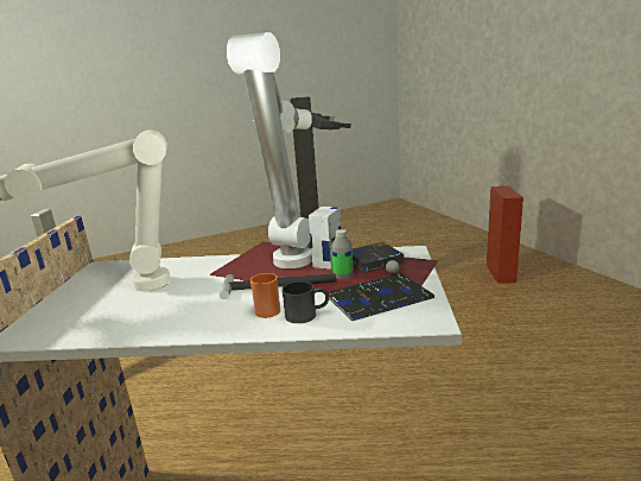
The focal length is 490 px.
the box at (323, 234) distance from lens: 1.45m
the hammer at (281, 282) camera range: 1.38m
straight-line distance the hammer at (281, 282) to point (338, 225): 0.27m
